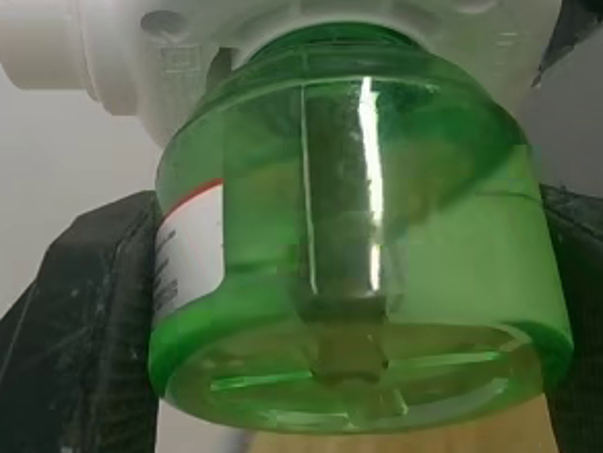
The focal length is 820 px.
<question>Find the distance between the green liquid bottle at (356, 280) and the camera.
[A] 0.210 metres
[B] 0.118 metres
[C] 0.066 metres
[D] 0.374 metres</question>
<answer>[C]</answer>
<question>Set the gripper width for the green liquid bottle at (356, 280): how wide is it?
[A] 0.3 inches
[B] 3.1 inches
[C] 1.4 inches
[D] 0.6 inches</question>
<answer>[C]</answer>
